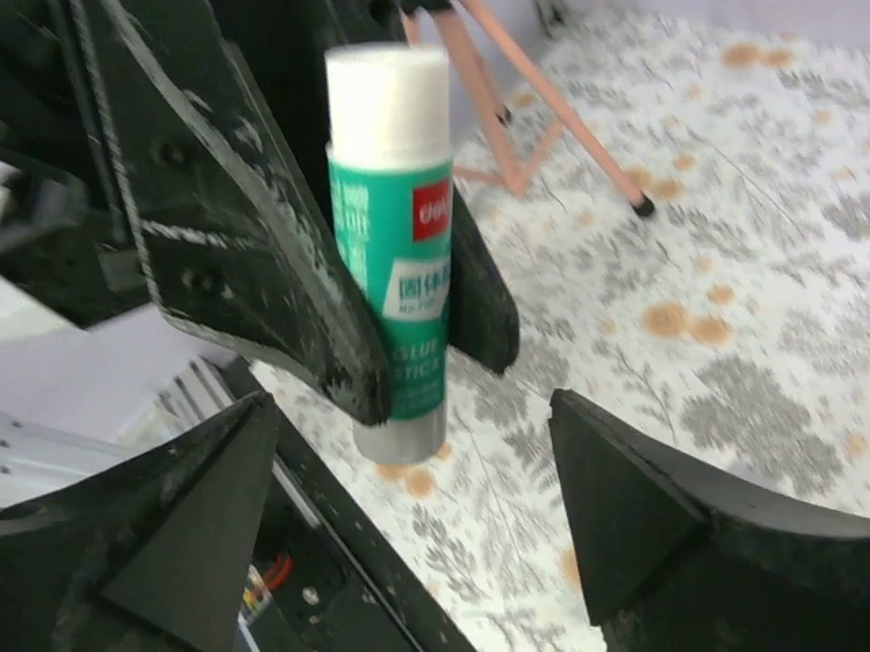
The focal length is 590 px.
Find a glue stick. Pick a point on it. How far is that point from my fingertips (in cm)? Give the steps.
Where the fingertips would meet: pixel (411, 405), depth ≈ 14.9 cm
Glue stick: pixel (390, 148), depth ≈ 8.3 cm
Forward = object depth - fingertip depth = 8.3 - 14.9 = -6.6 cm
Right of the fingertips ≈ -0.3 cm
Down from the fingertips ≈ -4.4 cm
Distance = √(forward² + right² + down²) = √((-6.6)² + (-0.3)² + (-4.4)²) = 7.9 cm
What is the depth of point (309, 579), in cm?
58.2
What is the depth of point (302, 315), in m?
0.103
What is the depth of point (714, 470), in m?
0.094
